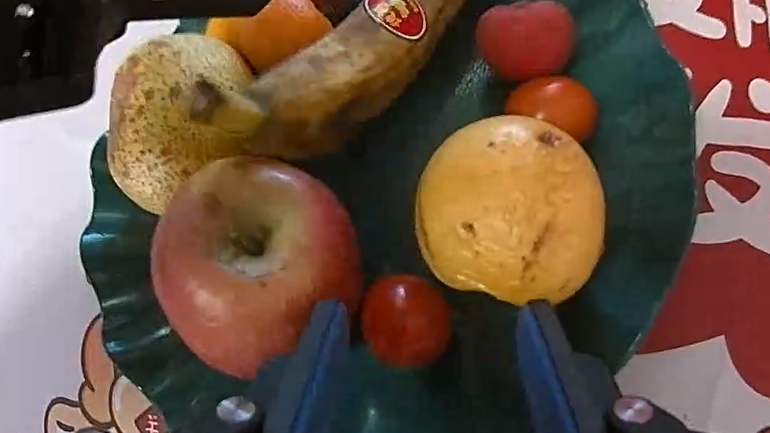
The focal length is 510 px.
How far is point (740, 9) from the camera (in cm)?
19.8
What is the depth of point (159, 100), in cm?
15.3
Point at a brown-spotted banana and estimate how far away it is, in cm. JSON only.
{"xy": [381, 48], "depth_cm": 16.7}
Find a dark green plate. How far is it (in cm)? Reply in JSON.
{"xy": [648, 73], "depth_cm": 16.5}
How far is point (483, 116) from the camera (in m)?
0.19
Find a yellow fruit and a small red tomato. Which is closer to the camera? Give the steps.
Yellow fruit: pixel (510, 223), depth ≈ 12.2 cm
Small red tomato: pixel (406, 321), depth ≈ 14.2 cm
Compare the depths: 12.2 < 14.2
Closer: yellow fruit
